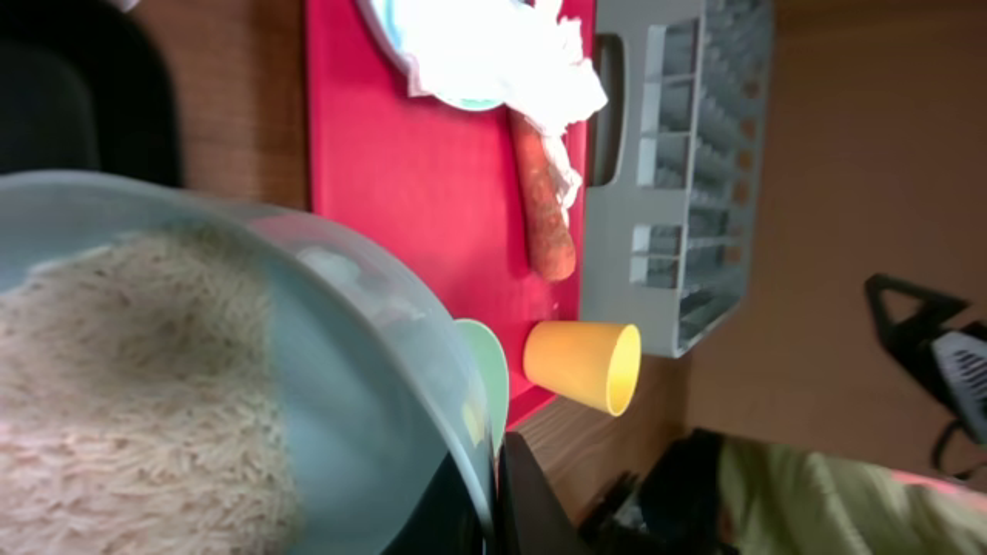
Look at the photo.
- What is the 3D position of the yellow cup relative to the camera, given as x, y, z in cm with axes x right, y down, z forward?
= (6.7, 5.7, 38.8)
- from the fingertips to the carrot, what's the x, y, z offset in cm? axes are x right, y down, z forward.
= (4.4, -6.5, 29.8)
